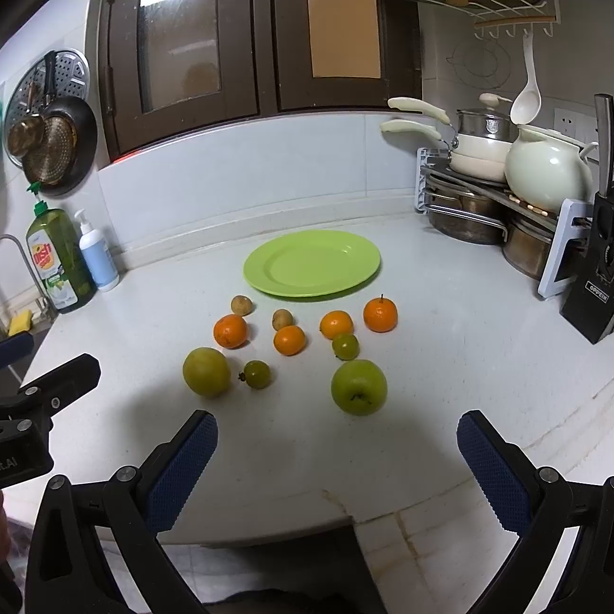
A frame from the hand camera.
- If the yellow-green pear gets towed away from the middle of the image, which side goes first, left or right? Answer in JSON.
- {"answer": "left"}
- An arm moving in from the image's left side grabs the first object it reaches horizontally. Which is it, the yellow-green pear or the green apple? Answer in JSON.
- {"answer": "the yellow-green pear"}
